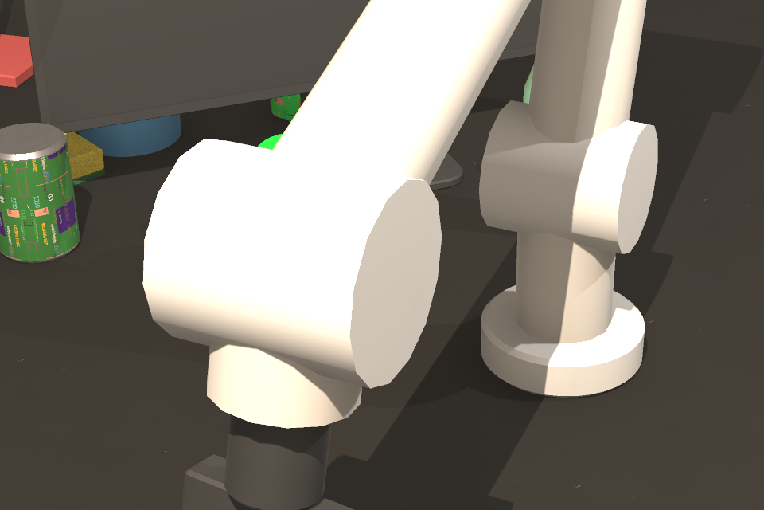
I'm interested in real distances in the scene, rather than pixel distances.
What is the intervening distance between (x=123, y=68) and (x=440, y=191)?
0.328 metres

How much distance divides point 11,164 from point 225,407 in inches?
26.26

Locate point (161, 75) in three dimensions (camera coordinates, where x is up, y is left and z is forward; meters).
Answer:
(0.168, 0.207, 1.402)

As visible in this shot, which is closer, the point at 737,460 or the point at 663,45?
the point at 737,460

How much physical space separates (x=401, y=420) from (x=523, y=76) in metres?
0.678

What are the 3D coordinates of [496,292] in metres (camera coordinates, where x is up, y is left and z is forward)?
(-0.033, -0.100, 1.307)

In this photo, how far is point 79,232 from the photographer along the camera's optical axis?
4.645 feet

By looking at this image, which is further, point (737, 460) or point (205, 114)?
point (205, 114)

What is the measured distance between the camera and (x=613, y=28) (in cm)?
107.6

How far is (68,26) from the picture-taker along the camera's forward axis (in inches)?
53.09

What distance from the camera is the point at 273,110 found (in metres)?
1.624

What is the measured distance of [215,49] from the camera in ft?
4.625

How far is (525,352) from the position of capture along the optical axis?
116.1 cm

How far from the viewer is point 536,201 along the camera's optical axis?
1.105m

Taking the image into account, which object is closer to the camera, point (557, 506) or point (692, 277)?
point (557, 506)

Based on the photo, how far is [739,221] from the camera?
141.0 cm

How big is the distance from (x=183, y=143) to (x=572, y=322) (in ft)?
1.890

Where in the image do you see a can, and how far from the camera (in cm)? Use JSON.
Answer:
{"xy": [36, 194], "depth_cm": 132.9}
